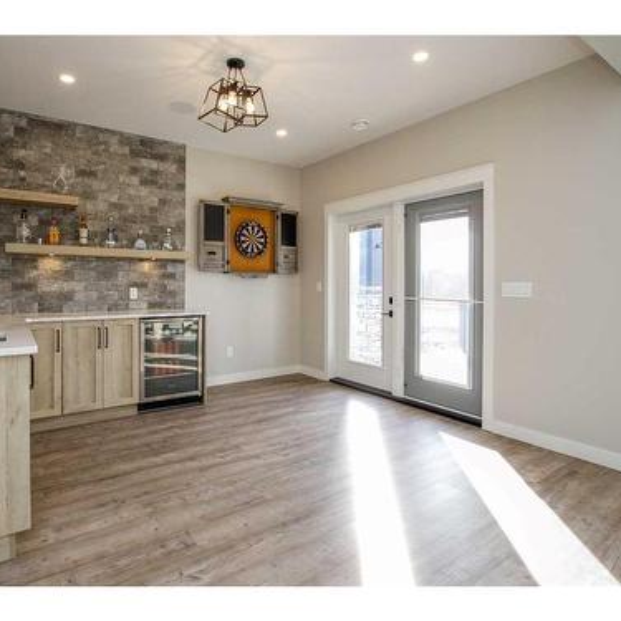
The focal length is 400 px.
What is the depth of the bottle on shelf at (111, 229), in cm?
429.7
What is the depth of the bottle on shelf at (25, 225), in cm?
387.2
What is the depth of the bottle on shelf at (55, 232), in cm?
397.3
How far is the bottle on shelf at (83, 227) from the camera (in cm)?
409.8
